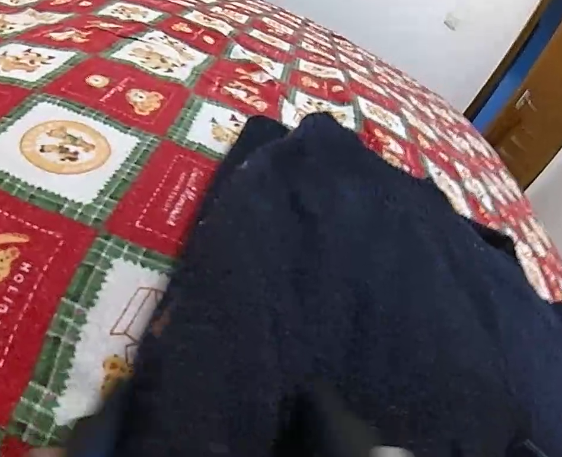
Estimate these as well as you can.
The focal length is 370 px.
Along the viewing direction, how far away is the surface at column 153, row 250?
about 6.0 in
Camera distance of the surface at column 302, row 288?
about 5.2 in
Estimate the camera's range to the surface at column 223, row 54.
about 16.3 in
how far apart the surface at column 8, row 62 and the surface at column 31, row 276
about 8.5 in
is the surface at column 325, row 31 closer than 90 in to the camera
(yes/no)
yes
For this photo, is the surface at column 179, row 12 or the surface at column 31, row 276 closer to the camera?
the surface at column 31, row 276
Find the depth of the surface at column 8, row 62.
about 8.2 in
